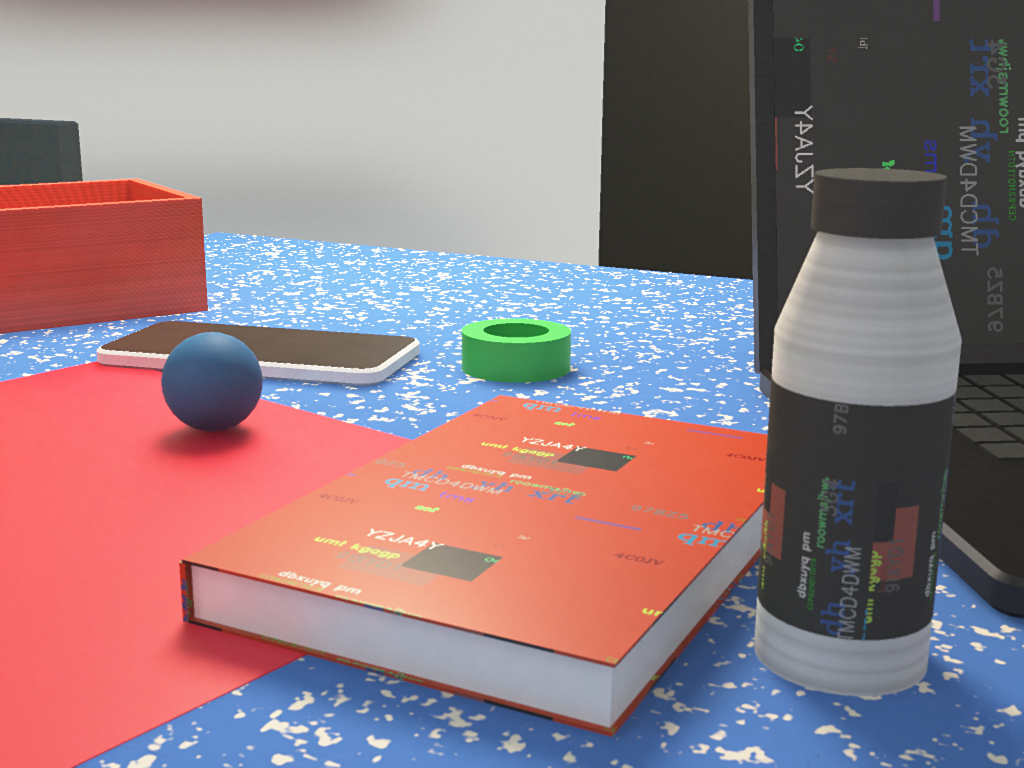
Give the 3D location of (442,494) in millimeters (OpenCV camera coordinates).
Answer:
(-21, 34, 389)

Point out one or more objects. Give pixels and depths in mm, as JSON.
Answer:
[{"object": "phone", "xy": [275, 351], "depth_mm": 606}]

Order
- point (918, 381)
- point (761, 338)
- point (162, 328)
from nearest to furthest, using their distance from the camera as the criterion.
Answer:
point (918, 381), point (761, 338), point (162, 328)

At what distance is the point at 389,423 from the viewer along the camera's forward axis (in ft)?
1.718

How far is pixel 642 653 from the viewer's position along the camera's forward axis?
30.5cm

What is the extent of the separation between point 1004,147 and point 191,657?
441 millimetres

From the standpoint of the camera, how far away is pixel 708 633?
1.118 feet

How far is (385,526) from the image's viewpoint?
0.363 metres

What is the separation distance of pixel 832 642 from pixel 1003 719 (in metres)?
0.043

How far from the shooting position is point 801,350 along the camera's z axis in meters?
0.296

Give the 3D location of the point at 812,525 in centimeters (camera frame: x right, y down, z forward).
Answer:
(7.2, 3.4, 30.2)

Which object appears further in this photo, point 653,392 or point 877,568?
point 653,392

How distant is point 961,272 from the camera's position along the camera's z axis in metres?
0.580

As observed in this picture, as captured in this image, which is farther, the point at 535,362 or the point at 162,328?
the point at 162,328

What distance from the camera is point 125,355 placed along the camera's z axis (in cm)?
60.3

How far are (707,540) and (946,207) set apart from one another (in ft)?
0.968

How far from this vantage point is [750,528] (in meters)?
0.381

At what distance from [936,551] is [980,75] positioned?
0.346m
